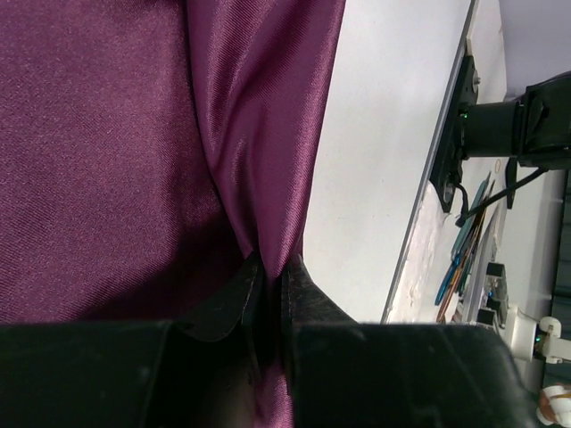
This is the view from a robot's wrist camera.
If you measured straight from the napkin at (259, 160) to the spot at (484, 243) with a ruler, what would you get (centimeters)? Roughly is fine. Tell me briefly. Going straight from the napkin at (259, 160) to the spot at (484, 243) covers 82 centimeters.
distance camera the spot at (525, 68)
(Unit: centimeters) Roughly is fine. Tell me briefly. The camera sees the spot at (525, 68) at a depth of 64 centimeters.
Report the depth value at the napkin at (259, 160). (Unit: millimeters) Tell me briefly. The range from the camera to the napkin at (259, 160) is 125 millimeters.
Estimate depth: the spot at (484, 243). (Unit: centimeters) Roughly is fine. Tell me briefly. Along the camera's viewing axis, the spot at (484, 243) is 79 centimeters out.
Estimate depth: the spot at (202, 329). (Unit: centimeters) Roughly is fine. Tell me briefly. The camera sees the spot at (202, 329) at a depth of 7 centimeters.
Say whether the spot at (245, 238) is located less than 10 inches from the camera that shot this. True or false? True.
